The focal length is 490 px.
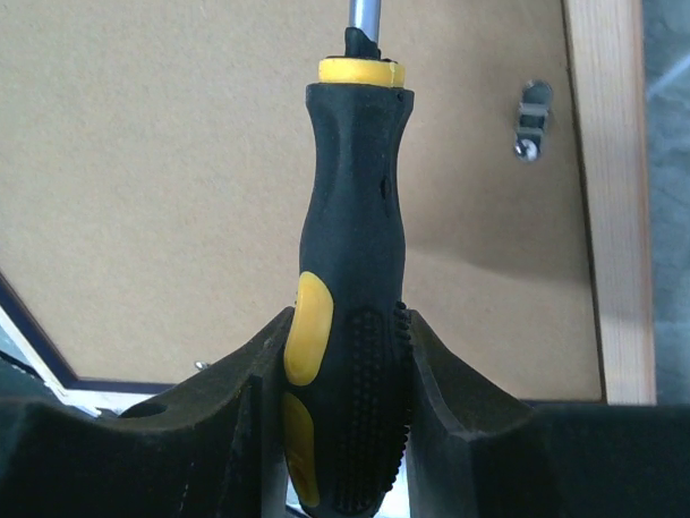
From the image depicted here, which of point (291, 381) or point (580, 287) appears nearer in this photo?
point (291, 381)

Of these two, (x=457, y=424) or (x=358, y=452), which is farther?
(x=358, y=452)

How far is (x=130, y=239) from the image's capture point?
227 millimetres

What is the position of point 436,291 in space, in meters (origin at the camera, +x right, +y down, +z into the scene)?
(0.034, 0.012, 0.181)

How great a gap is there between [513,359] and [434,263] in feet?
0.165

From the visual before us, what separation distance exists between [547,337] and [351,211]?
11.3cm

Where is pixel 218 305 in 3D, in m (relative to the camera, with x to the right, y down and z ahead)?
(-0.058, 0.021, 0.229)

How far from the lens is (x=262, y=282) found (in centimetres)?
21.1

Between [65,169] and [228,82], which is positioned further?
[65,169]

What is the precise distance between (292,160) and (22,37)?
113mm

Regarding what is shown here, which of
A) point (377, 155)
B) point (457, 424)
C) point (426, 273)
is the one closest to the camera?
point (457, 424)

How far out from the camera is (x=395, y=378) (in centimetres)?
10.6

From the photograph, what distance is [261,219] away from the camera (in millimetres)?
192

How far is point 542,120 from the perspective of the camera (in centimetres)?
13.5

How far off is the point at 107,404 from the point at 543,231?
27.6 cm

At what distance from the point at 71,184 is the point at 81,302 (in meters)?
0.079

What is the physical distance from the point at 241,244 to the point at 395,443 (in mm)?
119

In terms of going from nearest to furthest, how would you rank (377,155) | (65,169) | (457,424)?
(457,424) < (377,155) < (65,169)

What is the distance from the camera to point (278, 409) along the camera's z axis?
4.24 inches

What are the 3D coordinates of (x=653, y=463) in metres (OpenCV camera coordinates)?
(0.020, 0.013, 0.030)

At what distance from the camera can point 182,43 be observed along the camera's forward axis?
0.536 ft

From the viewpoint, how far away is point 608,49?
122 millimetres

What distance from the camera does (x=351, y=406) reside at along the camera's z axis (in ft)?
0.338
